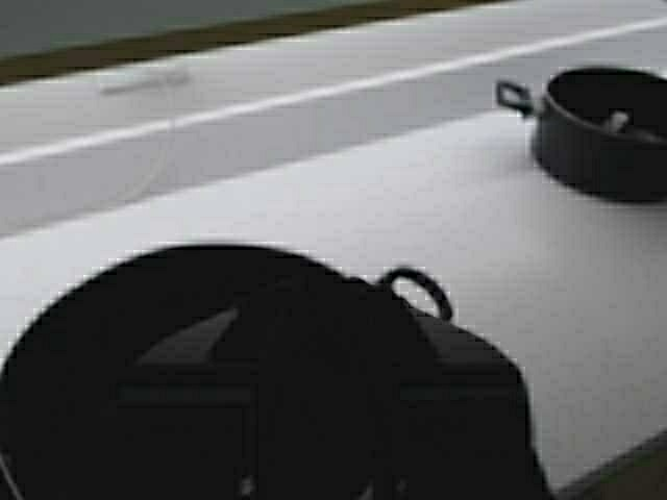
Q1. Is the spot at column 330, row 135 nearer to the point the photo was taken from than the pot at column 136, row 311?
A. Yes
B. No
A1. B

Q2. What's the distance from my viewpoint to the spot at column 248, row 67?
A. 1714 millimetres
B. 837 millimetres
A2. B

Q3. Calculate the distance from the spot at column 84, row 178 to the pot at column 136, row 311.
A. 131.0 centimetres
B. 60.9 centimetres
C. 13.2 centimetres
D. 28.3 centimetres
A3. D

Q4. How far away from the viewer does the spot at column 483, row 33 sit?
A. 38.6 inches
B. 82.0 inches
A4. A

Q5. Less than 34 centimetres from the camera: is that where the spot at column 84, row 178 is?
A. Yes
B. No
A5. B

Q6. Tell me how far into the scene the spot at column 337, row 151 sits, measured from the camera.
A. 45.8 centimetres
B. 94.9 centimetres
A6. B

